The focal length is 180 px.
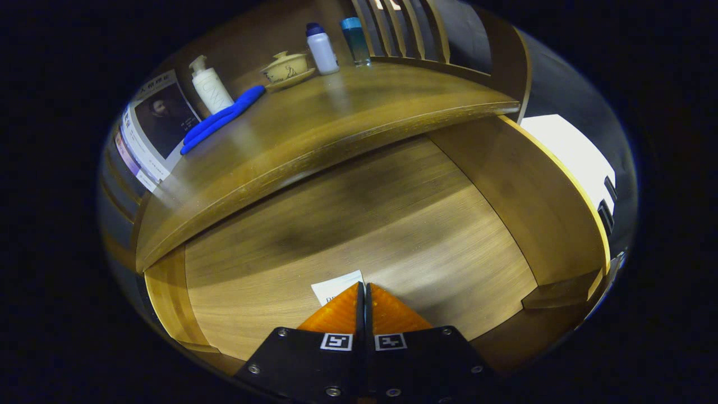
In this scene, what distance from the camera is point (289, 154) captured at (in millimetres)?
86

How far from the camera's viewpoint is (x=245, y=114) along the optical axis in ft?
0.601

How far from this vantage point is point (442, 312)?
0.123 meters

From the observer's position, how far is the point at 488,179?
149 mm

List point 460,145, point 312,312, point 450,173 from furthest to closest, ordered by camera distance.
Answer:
point 450,173 > point 460,145 > point 312,312

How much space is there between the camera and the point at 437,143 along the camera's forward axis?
211 mm

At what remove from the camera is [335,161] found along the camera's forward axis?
0.088 m

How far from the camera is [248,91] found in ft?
0.754

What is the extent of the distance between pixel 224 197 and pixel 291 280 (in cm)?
12.1

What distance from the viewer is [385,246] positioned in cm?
16.6

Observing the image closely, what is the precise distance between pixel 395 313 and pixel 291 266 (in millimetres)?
122

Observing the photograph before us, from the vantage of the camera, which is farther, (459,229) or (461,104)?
(459,229)

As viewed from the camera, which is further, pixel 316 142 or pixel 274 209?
pixel 274 209

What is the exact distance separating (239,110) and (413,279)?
32.1cm

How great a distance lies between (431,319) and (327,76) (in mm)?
362

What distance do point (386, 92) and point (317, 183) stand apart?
149mm

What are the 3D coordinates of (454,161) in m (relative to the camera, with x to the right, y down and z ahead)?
(0.110, -0.066, 0.194)

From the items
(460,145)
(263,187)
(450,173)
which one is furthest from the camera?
(450,173)

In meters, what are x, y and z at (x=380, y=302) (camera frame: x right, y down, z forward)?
(0.012, 0.071, 0.107)

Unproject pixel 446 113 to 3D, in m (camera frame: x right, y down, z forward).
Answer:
(0.047, -0.062, 0.082)

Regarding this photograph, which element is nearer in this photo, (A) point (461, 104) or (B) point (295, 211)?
(A) point (461, 104)

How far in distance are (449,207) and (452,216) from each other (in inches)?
0.43

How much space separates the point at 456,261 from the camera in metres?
0.144
